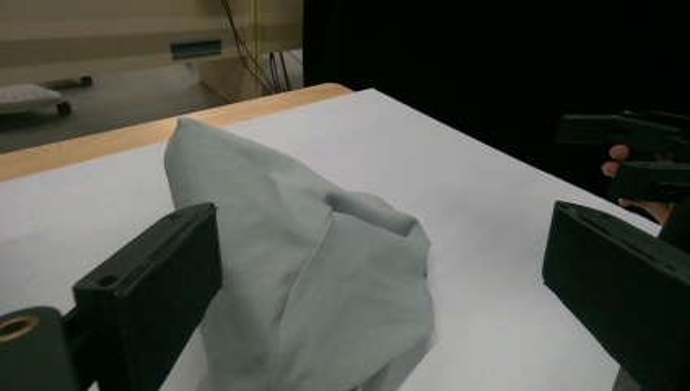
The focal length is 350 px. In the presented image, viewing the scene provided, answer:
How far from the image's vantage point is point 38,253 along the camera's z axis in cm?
28.8

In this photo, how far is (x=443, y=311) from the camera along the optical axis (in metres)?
0.294

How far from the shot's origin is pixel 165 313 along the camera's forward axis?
2.61 inches

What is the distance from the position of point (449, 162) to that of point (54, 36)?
1.313 meters

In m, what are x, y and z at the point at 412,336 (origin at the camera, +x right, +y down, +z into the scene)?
(0.048, 0.100, 0.251)

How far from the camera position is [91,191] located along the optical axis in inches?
13.87

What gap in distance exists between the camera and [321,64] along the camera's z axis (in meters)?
1.318

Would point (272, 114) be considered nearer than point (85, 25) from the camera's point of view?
Yes

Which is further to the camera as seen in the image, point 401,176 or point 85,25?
point 85,25

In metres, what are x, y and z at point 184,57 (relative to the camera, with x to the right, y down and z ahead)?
(-0.619, -0.532, 1.354)

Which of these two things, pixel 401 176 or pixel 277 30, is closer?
pixel 401 176

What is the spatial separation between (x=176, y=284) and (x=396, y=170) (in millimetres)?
404

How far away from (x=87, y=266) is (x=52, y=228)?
6.2 centimetres

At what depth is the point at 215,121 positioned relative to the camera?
20.37 inches

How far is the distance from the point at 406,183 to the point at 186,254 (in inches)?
15.03

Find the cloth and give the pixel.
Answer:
(310,276)

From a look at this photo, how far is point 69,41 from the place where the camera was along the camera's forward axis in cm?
113.8

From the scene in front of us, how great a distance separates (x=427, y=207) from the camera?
1.327ft
